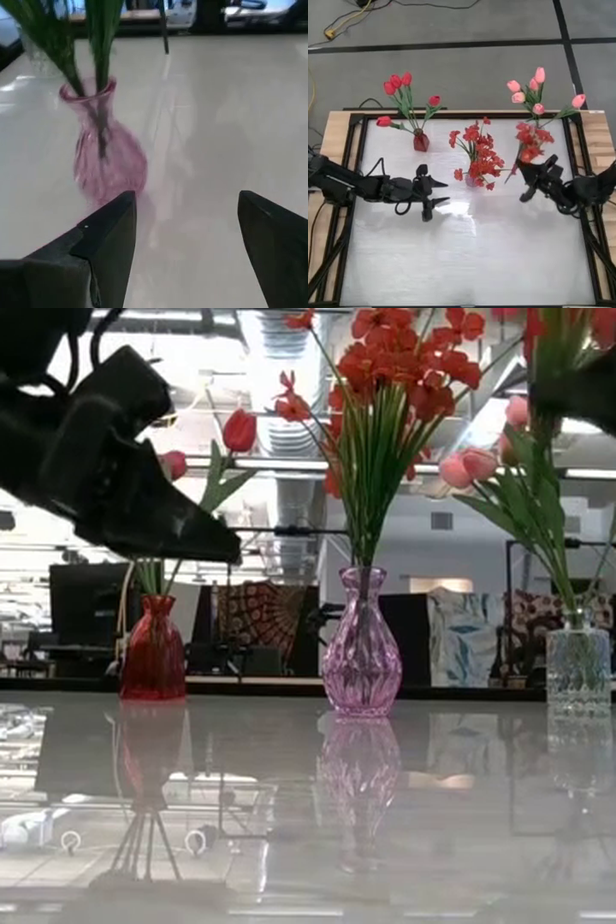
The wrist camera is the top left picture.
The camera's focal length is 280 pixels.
**How far in front of the tool tip does the pink vase at (102, 158) sit along the approach axis, ignoring sideways offset (centimetres)? No need to be exact.**
Something like 10 centimeters.

**In the left-right direction, how far is the pink vase at (102, 158) from the fingers (centimetres)? No need to be exact.**
5 centimeters left, approximately.

